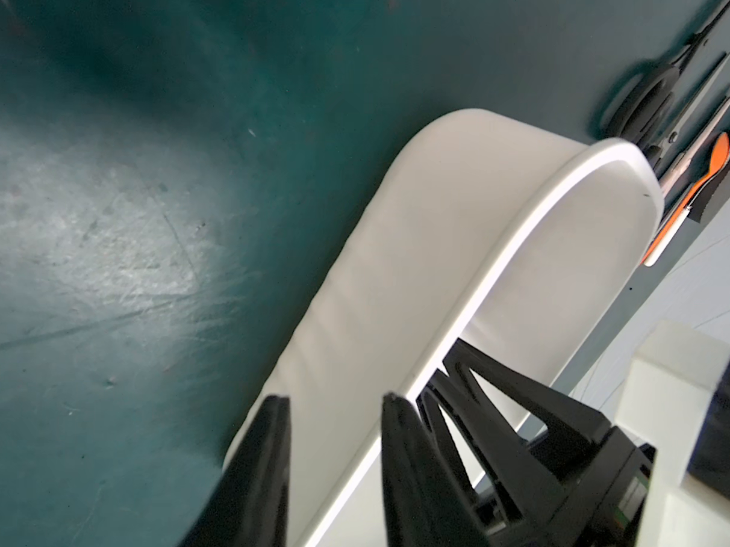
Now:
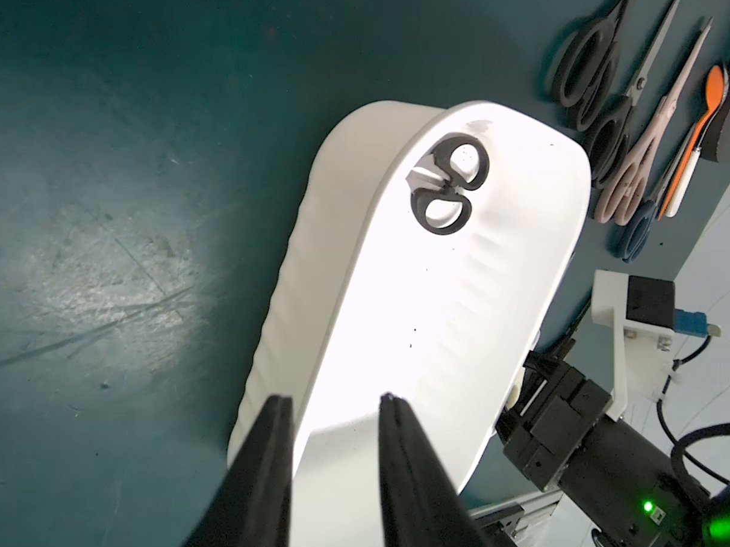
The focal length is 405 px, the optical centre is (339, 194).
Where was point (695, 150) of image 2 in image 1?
[686, 208]
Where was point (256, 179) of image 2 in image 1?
[329, 169]
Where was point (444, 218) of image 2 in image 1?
moved
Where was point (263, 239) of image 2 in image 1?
[317, 237]
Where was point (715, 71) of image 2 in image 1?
[723, 137]
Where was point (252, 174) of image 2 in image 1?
[326, 164]
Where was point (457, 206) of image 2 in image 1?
moved
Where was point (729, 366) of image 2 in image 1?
hidden
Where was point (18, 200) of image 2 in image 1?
[61, 148]
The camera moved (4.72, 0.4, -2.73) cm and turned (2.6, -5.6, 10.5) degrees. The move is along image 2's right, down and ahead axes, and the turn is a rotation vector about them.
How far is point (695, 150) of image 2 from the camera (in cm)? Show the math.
In image 1: (686, 208)
Lens distortion: small
Without the rotation = (686, 208) rotated by (-2.6, 5.6, -10.5) degrees = (759, 155)
Parallax in x = 759 - 695 = 64 px
Pixels from centre = 759 - 339 = 420 px
Depth = (focal length × move right - pixels from centre × move ahead) / parallax = (405 × 4.72 - 420 × (-2.73)) / 64 = (1911.6 - (-1146.6)) / 64 = 3058.2 / 64 = 47.8 cm
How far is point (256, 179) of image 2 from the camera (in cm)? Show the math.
In image 1: (329, 169)
Lens distortion: small
Without the rotation = (329, 169) rotated by (-2.6, 5.6, -10.5) degrees = (366, 186)
Parallax in x = 366 - 256 = 110 px
Pixels from centre = 366 - 339 = 27 px
Depth = (focal length × move right - pixels from centre × move ahead) / parallax = (405 × 4.72 - 27 × (-2.73)) / 110 = (1911.6 - (-73.71)) / 110 = 1985.31 / 110 = 18.0 cm
